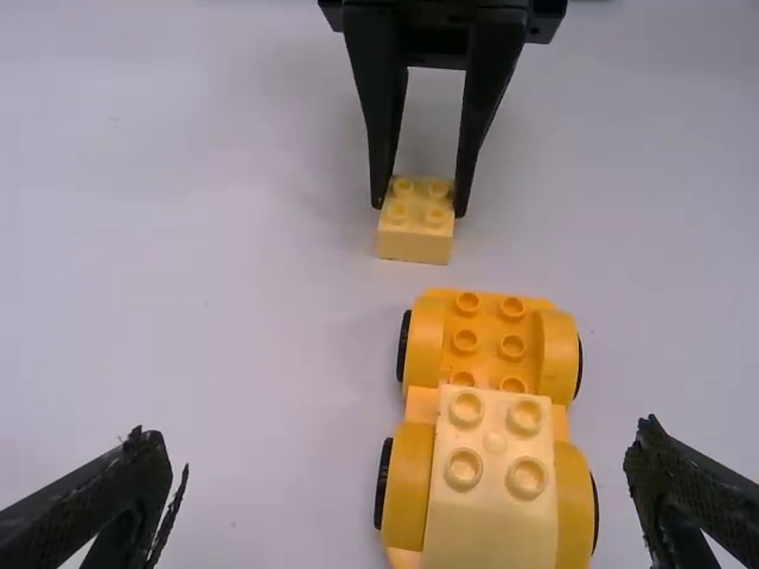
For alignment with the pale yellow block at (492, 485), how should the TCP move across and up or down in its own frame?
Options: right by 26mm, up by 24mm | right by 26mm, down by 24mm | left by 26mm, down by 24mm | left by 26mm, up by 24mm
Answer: right by 26mm, down by 24mm
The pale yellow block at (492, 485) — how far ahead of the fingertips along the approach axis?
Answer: 14mm.
